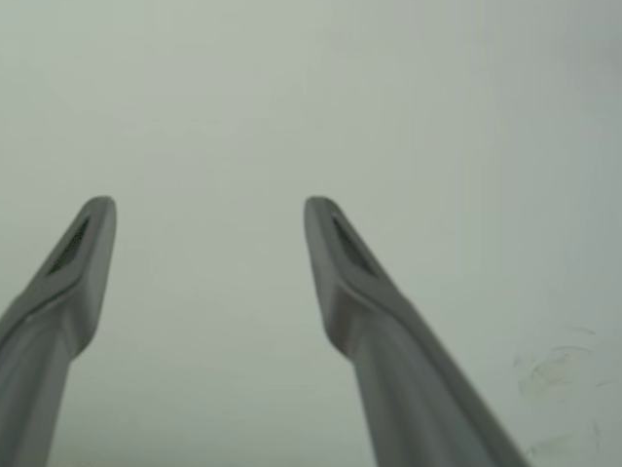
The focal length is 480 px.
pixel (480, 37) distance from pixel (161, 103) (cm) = 35.7
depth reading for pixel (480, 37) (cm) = 53.6
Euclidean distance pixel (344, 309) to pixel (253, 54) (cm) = 48.4
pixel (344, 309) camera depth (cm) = 8.9
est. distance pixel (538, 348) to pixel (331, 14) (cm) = 44.3
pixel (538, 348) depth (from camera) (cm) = 61.1
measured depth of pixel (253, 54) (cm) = 51.7
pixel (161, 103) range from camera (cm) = 51.7
